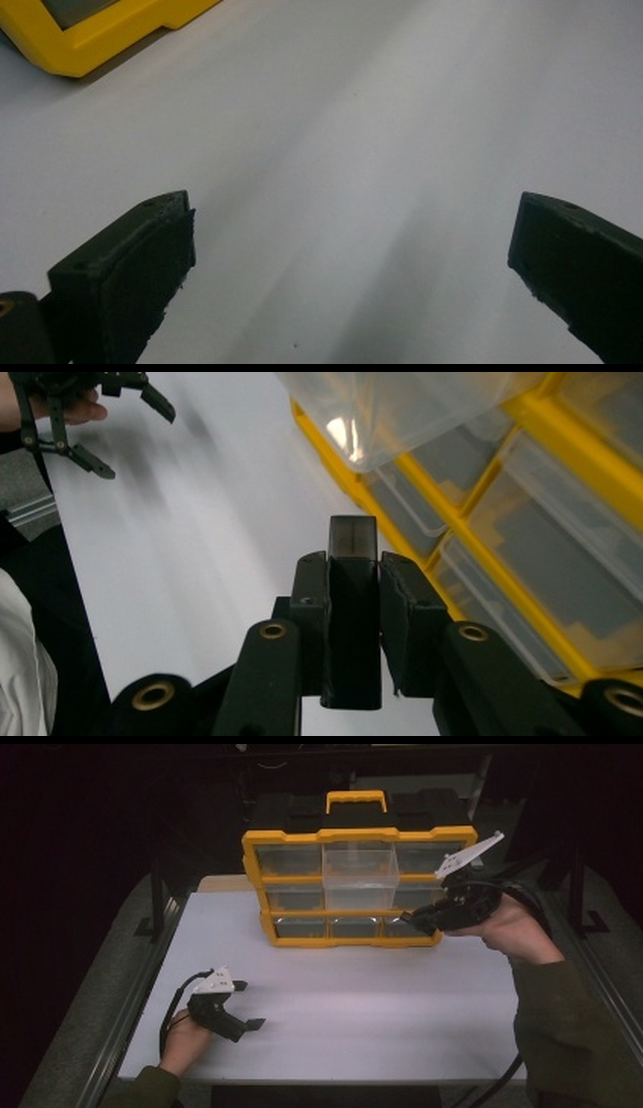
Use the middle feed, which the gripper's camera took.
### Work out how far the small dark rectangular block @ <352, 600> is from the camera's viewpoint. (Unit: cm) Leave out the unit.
9.0

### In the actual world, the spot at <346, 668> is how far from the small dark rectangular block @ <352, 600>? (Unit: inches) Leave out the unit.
0.7

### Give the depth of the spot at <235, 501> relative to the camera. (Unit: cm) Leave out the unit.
37.8

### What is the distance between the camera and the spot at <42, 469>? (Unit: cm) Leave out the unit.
41.9

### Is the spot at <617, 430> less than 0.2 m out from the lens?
yes

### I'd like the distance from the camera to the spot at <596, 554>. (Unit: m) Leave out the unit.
0.151

